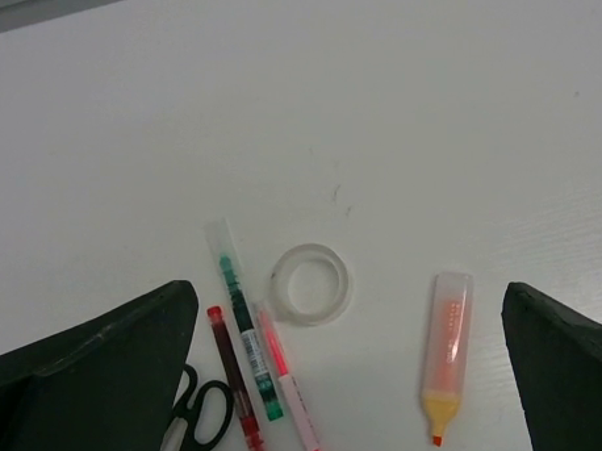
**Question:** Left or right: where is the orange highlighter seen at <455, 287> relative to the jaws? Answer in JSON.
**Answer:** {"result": "right"}

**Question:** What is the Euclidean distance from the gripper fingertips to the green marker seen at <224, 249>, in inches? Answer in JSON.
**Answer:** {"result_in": 8.9}

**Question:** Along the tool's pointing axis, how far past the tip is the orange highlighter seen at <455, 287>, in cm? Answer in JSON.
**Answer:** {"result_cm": 9.6}

